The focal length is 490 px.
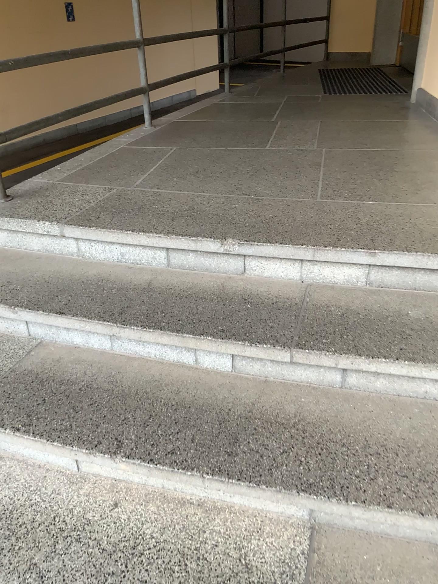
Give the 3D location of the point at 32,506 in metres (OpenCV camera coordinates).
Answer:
(-0.47, 0.55, 1.21)

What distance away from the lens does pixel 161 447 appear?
46.3 inches

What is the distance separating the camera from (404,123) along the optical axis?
290 cm

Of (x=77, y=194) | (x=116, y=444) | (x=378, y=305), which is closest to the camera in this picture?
(x=116, y=444)

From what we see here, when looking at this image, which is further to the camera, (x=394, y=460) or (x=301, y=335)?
(x=301, y=335)

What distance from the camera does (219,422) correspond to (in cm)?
124

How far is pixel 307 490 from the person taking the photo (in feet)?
3.52

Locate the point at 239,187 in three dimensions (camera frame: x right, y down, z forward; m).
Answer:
(0.09, -0.40, 1.96)

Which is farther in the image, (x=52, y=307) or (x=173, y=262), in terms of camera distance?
(x=173, y=262)

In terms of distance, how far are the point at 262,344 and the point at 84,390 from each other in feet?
1.70

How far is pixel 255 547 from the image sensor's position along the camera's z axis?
43.1 inches

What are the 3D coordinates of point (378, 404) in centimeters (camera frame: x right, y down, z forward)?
(42, 31, 128)

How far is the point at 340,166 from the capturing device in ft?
7.09

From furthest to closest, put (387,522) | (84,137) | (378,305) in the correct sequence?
(84,137), (378,305), (387,522)

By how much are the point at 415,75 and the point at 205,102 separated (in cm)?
152

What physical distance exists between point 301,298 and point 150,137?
5.68 ft

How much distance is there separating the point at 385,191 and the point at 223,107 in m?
2.07

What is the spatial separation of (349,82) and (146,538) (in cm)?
451

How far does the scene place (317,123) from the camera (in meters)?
2.98

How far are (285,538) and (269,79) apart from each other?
4638 millimetres

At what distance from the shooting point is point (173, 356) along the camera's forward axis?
1438 mm

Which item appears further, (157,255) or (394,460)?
(157,255)

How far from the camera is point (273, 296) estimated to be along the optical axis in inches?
58.5
